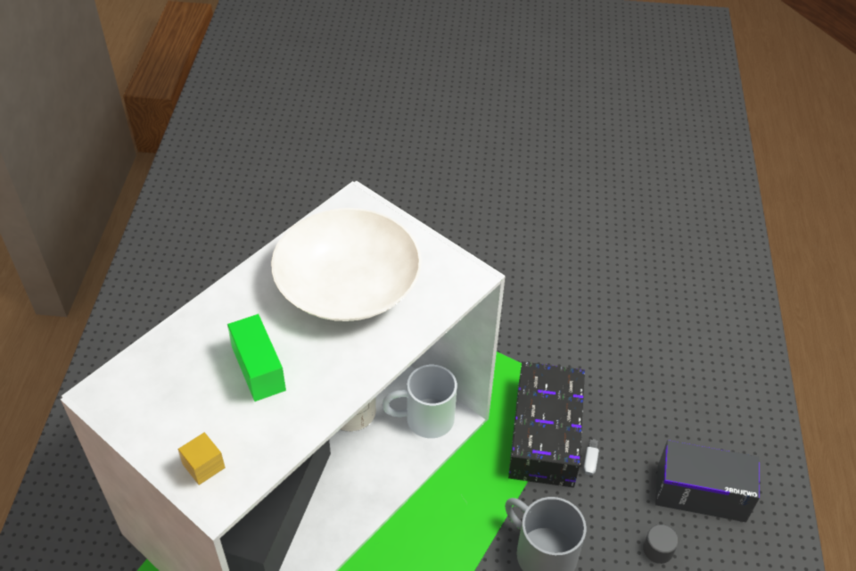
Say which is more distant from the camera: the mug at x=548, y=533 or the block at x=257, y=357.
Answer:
The mug
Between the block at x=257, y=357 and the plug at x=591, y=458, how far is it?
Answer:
Approximately 0.57 m
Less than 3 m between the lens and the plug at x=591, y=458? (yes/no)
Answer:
Yes
